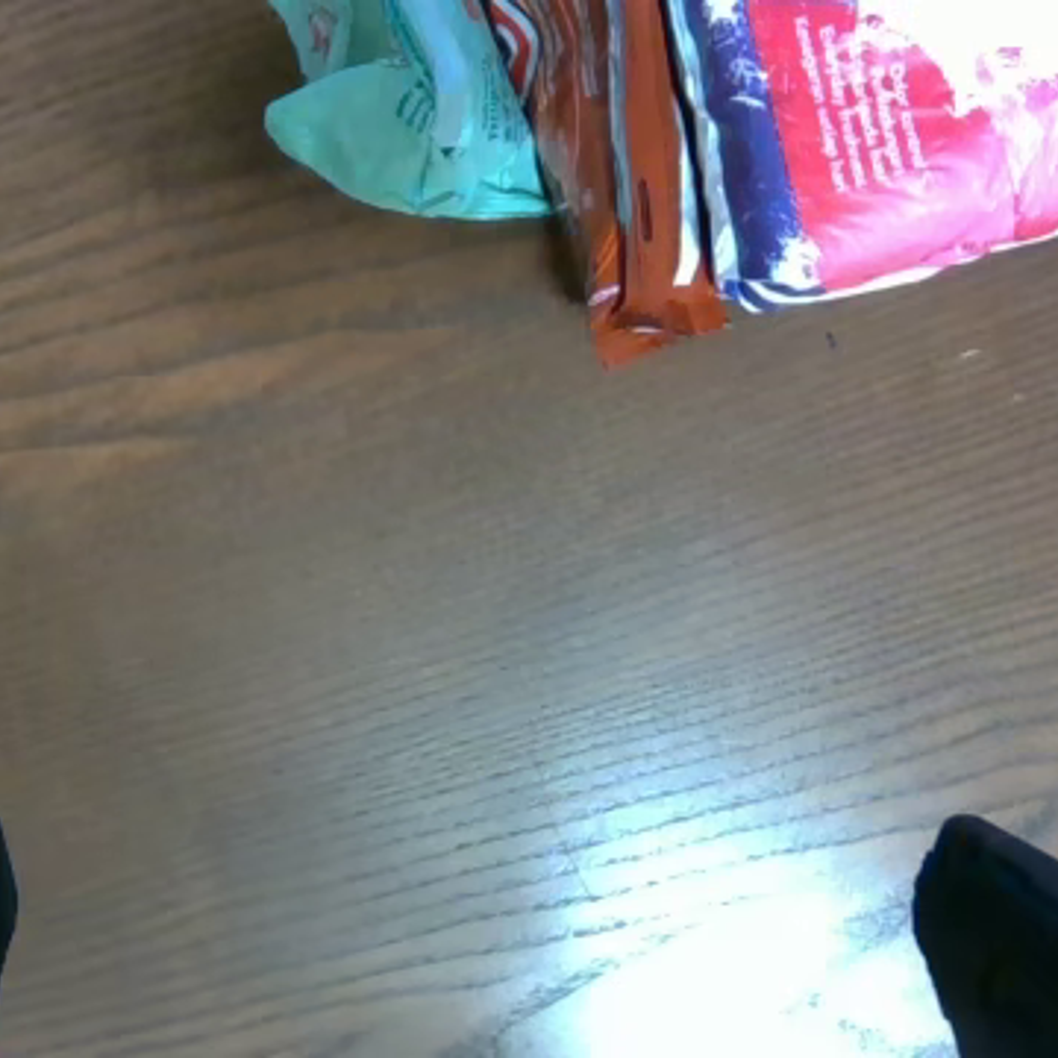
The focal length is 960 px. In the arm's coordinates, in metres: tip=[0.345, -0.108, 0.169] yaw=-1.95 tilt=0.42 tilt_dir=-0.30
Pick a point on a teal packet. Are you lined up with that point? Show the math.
Teal packet: at (401, 121)
Where the gripper would land: (473, 626)
Gap right in the image ≈ -0.019 m
Gap up in the image ≈ 0.125 m
Image right, in the arm's axes = (cos(yaw), sin(yaw)) = (cos(-1.95), sin(-1.95)) = (-0.370, -0.929)
Image up, in the arm's axes = (-sin(yaw), cos(yaw)) = (0.929, -0.370)
Move = gap right × image right + gap up × image up = -0.019 × (-0.370, -0.929) + 0.125 × (0.929, -0.370) = (0.123, -0.029) m
Goal = tip + move = (0.345, -0.108) + (0.123, -0.029) = (0.468, -0.137) m
Length of the move = √(0.123² + (-0.029)²) = 0.126 m
Lined up (within 0.02 m)? 0.126 ≥ 0.02, so no
